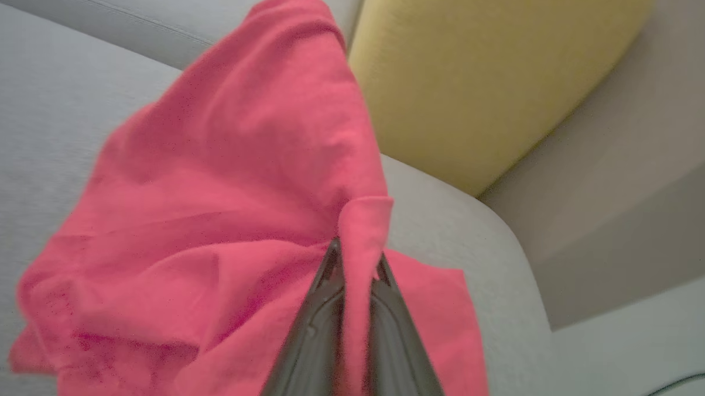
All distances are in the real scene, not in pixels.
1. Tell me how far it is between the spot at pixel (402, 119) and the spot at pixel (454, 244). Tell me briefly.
About 19.8 cm, straight-line.
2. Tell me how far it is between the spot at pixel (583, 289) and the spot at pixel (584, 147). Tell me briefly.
About 20.1 cm, straight-line.
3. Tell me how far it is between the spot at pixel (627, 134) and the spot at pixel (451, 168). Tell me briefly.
About 22.3 cm, straight-line.
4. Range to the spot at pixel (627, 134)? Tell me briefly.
Its depth is about 36.6 cm.
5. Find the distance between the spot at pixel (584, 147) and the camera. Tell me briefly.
The camera is 41.5 cm from the spot at pixel (584, 147).
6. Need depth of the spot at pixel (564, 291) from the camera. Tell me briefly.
Estimated at 38.6 cm.
